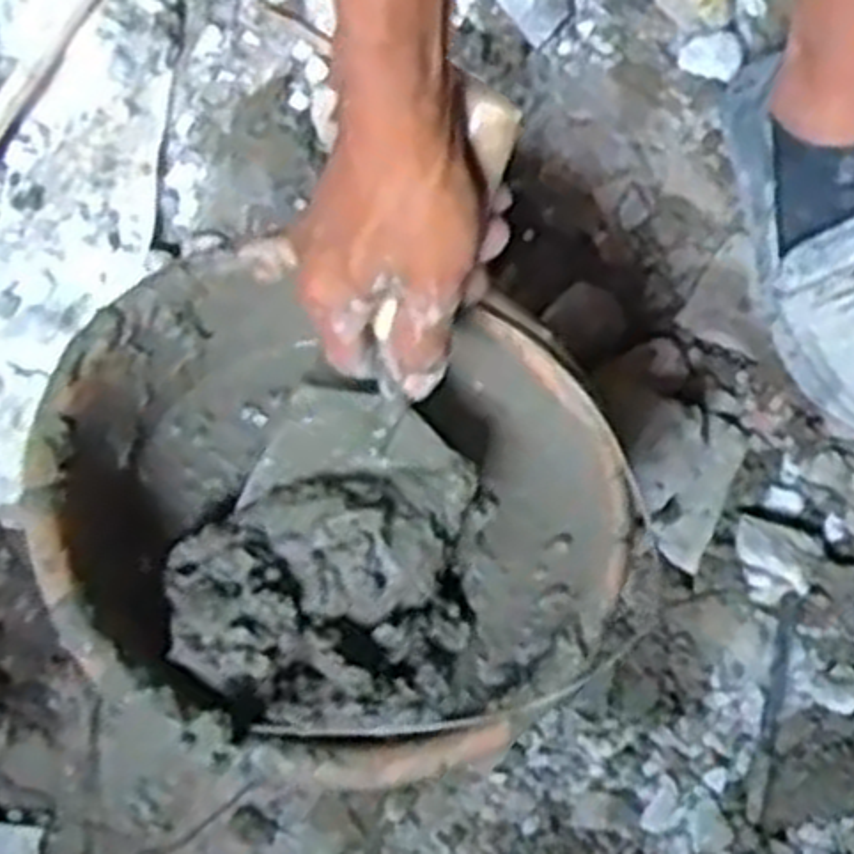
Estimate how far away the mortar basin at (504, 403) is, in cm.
59.6
